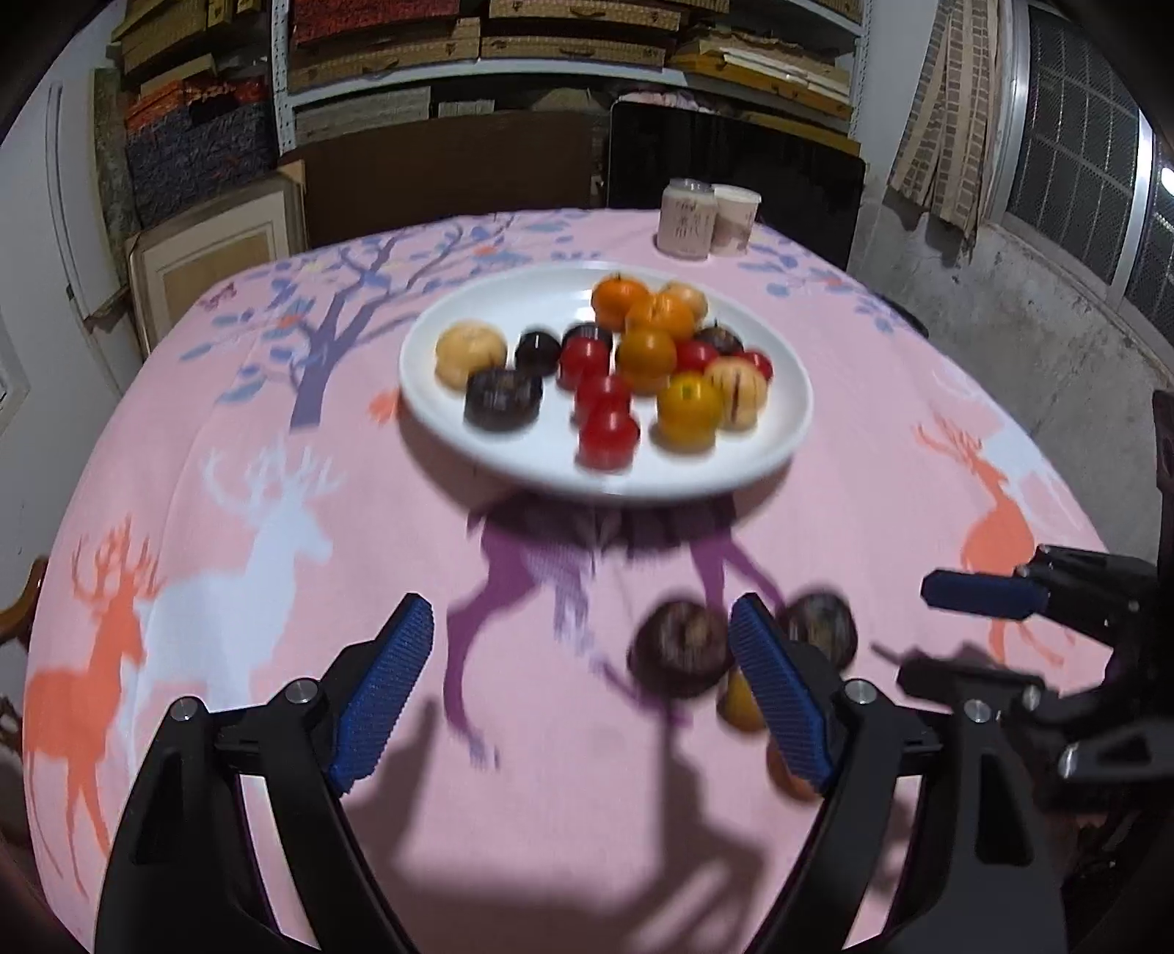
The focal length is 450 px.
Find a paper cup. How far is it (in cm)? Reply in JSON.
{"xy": [735, 203], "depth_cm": 44.2}
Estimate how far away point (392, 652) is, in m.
0.090
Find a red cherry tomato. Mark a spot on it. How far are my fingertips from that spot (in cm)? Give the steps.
Where the fingertips would meet: at (579, 601), depth: about 13.1 cm
Red cherry tomato: at (609, 439), depth: about 21.4 cm
Forward = object depth - fingertip depth = 21.4 - 13.1 = 8.3 cm
Right of the fingertips: about 1.4 cm
Down from the fingertips: about -5.6 cm
Distance = sqrt(forward^2 + right^2 + down^2) = sqrt(8.3^2 + 1.4^2 + (-5.6)^2) = 10.1 cm
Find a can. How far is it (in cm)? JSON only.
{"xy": [687, 203], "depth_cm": 42.6}
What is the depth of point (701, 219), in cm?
43.9
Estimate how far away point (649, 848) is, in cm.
12.0
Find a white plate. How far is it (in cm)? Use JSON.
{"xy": [544, 296], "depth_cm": 34.1}
